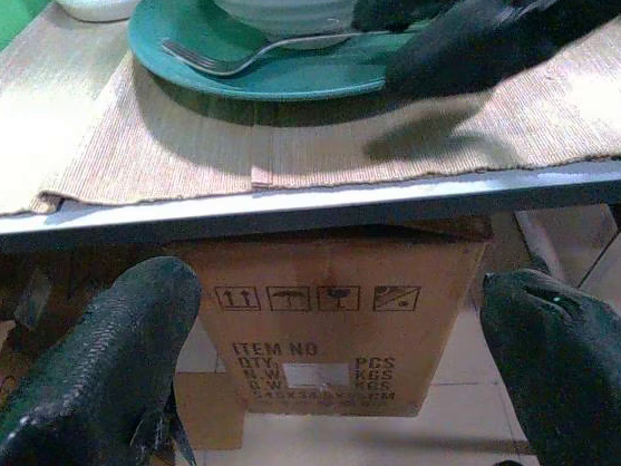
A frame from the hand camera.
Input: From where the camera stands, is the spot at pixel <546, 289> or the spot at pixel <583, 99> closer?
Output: The spot at pixel <546, 289>.
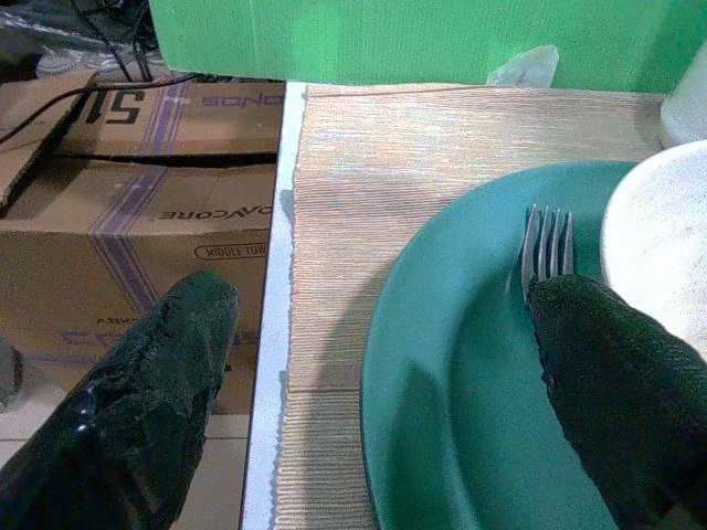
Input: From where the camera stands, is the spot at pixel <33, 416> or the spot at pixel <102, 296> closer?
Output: The spot at pixel <102, 296>.
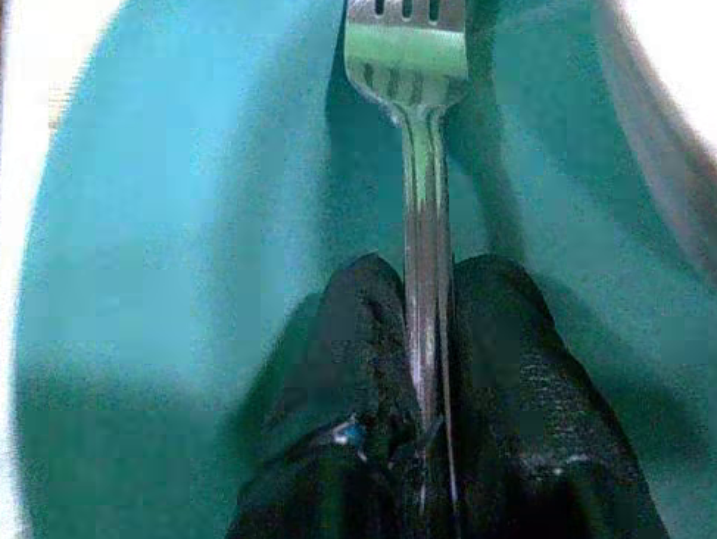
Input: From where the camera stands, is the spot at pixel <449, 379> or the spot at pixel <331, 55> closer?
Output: The spot at pixel <449, 379>.
